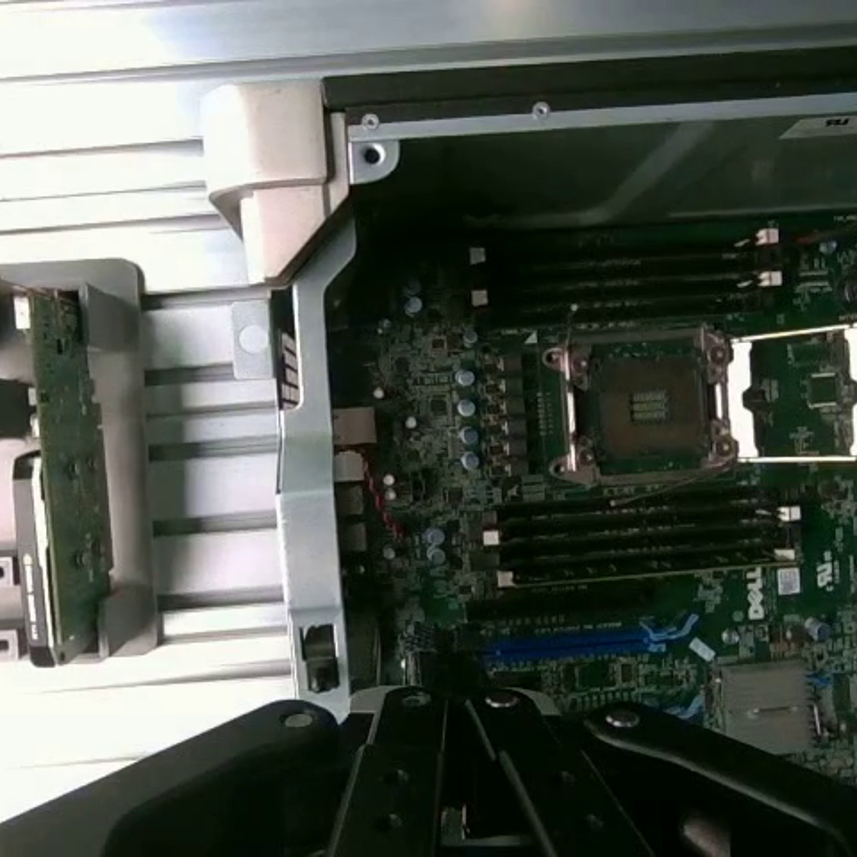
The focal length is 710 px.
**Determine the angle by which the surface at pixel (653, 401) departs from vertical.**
89 degrees

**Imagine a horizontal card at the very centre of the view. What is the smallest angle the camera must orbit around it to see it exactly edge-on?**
88 degrees

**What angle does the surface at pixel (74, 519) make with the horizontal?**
89 degrees

